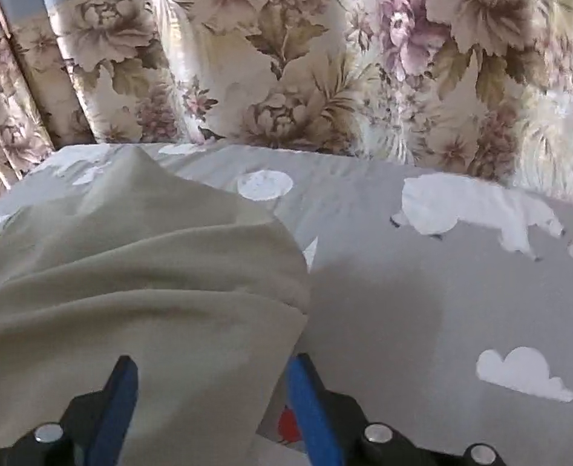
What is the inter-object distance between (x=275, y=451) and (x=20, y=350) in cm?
14.6

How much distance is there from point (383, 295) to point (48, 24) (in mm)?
655

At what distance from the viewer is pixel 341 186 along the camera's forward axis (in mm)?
378

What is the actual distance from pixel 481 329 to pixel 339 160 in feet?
0.814

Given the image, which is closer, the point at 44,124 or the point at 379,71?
the point at 379,71

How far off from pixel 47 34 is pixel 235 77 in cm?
37.4

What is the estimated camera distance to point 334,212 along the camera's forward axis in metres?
0.345

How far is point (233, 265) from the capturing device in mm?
172

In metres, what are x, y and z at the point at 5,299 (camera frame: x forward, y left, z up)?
(0.129, 0.124, -0.029)

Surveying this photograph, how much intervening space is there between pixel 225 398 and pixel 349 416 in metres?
0.071

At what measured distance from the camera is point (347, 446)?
0.072 metres

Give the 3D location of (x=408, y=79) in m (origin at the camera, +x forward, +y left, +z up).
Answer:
(0.384, -0.145, 0.173)

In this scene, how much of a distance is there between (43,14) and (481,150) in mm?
710

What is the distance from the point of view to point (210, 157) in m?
0.454

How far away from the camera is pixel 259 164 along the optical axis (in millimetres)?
425

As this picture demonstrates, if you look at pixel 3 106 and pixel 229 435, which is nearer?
pixel 229 435

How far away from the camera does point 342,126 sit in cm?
53.3

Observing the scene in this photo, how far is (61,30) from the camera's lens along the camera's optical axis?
434 mm

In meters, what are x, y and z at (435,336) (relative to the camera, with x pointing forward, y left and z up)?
(0.234, -0.105, -0.067)

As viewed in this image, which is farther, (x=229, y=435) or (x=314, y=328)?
(x=314, y=328)

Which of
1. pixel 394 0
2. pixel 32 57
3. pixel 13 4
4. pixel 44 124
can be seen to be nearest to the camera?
pixel 394 0

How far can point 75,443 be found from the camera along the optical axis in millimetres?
58

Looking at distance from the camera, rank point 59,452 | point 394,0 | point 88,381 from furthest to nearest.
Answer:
point 394,0, point 88,381, point 59,452
